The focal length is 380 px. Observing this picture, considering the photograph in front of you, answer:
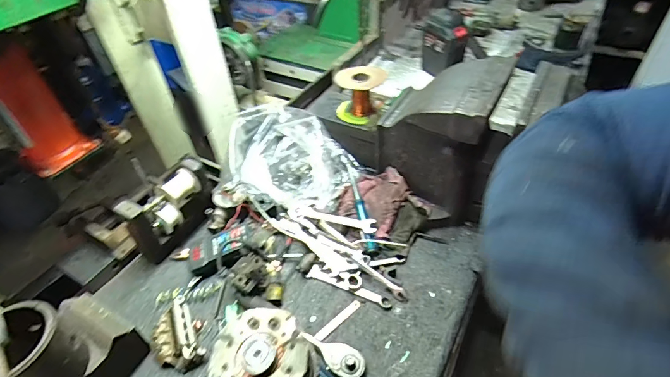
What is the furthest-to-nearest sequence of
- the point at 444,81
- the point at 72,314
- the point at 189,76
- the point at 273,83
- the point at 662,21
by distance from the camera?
the point at 662,21 > the point at 273,83 > the point at 189,76 > the point at 444,81 > the point at 72,314

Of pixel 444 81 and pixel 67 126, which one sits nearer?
pixel 444 81

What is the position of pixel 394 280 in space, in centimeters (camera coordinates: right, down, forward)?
(10.1, 15.5, 63.6)

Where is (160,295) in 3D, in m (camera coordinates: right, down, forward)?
(-0.305, 0.186, 0.656)

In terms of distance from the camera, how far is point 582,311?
165 mm

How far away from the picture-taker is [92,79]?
7.878 feet

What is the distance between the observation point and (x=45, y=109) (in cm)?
72.3

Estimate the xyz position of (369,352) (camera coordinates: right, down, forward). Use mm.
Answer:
(53, 252, 581)

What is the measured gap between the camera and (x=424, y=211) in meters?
0.702

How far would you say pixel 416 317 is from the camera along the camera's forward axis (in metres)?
0.614

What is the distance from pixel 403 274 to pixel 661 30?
2.083 metres

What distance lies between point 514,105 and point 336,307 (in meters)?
0.736

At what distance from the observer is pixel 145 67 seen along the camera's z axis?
1.051 m

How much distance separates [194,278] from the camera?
67.4 cm

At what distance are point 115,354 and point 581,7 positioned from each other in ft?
5.532

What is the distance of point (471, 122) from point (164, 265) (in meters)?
0.596

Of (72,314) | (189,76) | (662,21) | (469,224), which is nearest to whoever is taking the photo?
(72,314)

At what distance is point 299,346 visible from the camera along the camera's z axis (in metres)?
0.279

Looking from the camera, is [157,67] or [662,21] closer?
[157,67]

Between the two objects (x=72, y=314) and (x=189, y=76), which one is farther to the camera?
(x=189, y=76)

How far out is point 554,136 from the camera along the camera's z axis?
27.0cm

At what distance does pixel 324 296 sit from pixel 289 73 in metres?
1.036

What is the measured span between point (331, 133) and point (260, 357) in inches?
22.34
